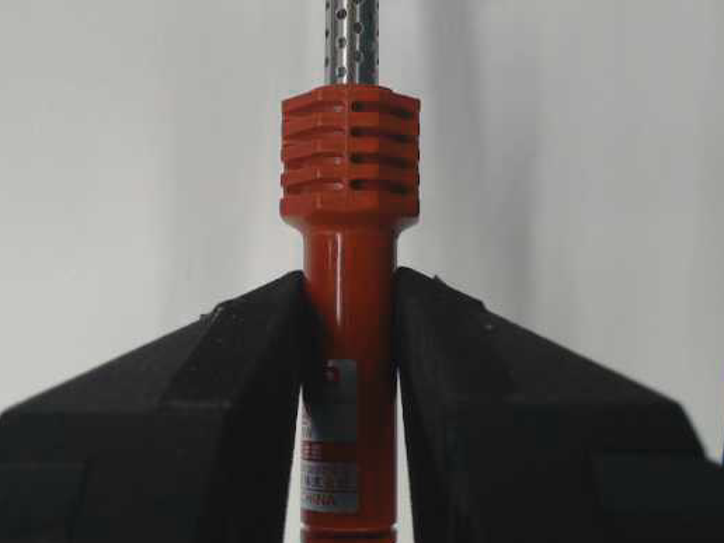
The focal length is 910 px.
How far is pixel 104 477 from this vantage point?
2.90 inches

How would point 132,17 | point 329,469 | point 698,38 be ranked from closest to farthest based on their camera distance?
1. point 329,469
2. point 132,17
3. point 698,38

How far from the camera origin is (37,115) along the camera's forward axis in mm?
204

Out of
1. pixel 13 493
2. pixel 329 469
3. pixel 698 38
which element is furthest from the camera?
pixel 698 38

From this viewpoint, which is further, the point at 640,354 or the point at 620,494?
the point at 640,354

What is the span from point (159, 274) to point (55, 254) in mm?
24

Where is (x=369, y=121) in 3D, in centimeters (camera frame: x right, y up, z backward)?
(0.1, 2.5, -15.2)

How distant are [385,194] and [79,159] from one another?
0.293ft

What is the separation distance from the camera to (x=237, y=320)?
0.395ft

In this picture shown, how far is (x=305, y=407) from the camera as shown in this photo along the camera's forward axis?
15.2 cm

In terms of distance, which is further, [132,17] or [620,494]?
[132,17]

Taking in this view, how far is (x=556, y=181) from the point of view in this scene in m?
0.232

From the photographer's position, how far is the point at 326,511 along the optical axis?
148 millimetres

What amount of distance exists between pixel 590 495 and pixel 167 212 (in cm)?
15.7

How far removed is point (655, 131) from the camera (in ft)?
0.770

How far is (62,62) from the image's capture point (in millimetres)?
203

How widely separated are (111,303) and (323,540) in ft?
0.308

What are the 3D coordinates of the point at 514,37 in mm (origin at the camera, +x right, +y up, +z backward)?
(37, 57, -222)

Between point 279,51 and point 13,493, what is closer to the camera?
point 13,493

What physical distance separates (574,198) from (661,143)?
27mm

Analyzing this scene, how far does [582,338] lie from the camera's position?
242 mm

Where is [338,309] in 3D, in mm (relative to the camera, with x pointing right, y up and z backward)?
(-4, -6, -152)

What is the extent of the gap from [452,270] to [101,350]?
0.088 metres
